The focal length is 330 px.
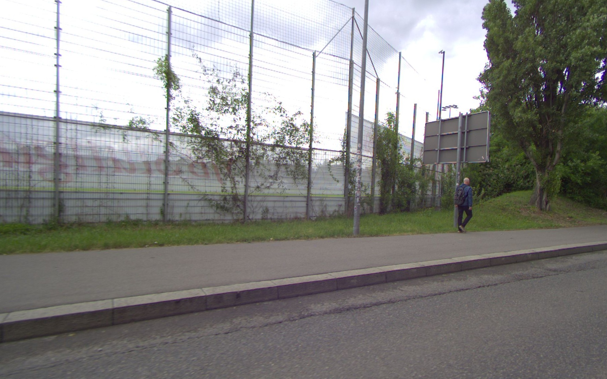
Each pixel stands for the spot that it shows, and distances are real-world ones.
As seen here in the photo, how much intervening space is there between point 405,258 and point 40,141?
8.82 m

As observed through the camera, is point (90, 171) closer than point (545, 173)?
Yes

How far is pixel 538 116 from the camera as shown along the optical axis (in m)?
18.7

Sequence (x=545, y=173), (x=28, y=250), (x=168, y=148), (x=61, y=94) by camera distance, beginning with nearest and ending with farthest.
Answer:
(x=28, y=250)
(x=61, y=94)
(x=168, y=148)
(x=545, y=173)

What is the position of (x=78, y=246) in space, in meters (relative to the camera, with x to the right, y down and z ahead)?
(-4.10, 1.00, 6.08)

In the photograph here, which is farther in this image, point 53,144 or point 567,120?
point 567,120

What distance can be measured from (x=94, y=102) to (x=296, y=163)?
6250 mm

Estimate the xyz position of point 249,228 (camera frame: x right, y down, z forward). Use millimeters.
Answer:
(-1415, 984, 8710)

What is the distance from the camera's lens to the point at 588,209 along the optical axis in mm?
22429

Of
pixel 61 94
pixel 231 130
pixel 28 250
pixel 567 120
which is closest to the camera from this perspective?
pixel 28 250

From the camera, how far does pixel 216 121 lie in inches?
411

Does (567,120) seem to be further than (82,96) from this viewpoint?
Yes

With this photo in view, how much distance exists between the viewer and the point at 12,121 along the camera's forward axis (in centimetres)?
777

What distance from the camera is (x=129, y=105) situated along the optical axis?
8.95 meters

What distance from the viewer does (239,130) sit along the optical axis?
10874 millimetres

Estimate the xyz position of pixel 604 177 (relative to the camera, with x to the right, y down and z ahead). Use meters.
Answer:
(21.59, -0.83, 23.89)

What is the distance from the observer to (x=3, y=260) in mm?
5178

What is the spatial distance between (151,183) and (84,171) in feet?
5.30

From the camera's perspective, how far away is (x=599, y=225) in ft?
49.1

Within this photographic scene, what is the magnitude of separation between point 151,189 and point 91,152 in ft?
5.58

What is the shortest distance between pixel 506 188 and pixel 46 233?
2761 centimetres

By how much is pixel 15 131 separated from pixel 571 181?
104 feet

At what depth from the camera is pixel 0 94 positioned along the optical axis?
7552mm
